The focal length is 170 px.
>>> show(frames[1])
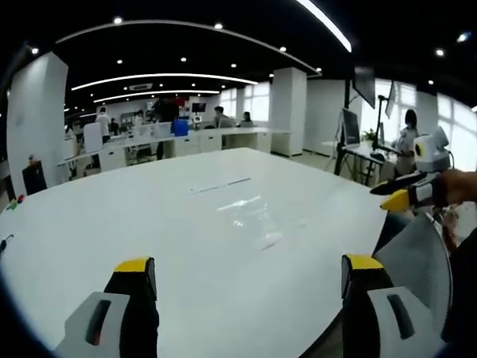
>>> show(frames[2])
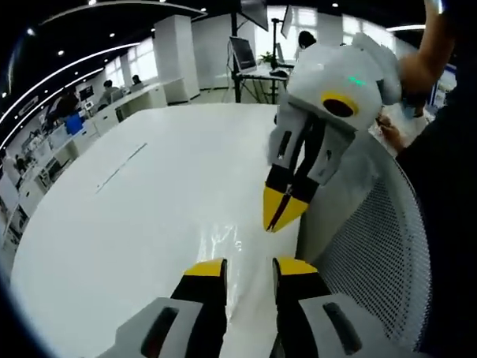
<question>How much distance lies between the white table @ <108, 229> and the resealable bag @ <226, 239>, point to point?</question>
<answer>Best guess: 0.29 m.</answer>
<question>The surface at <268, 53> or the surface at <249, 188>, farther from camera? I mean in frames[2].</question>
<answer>The surface at <268, 53>, I'd say.</answer>
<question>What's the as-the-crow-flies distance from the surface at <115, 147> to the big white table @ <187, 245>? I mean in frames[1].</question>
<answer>Roughly 2.27 m.</answer>
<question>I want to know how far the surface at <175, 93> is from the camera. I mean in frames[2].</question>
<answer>3.98 m from the camera.</answer>
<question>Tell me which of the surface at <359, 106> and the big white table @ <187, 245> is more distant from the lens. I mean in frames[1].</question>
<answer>The farther one is the surface at <359, 106>.</answer>
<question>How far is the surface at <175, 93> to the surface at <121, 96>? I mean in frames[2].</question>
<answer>About 1.57 m.</answer>
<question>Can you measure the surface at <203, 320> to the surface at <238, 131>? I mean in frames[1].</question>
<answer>Straight line: 3.30 m.</answer>
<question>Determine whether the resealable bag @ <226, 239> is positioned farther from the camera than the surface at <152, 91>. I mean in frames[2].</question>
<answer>no</answer>
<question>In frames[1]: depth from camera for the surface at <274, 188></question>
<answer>I'd estimate 0.65 m.</answer>
